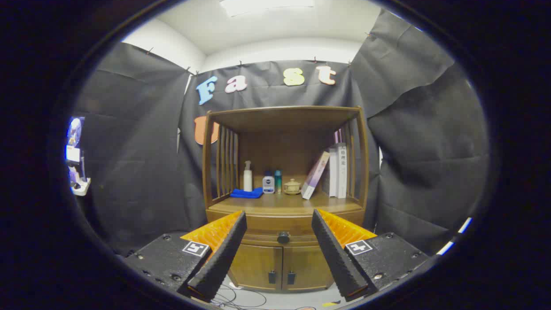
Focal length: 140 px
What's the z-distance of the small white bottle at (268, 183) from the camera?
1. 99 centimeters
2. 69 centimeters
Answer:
2
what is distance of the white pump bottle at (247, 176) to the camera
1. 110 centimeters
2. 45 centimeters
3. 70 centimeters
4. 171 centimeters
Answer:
3
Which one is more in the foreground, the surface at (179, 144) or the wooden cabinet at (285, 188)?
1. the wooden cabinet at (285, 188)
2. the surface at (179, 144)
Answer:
1
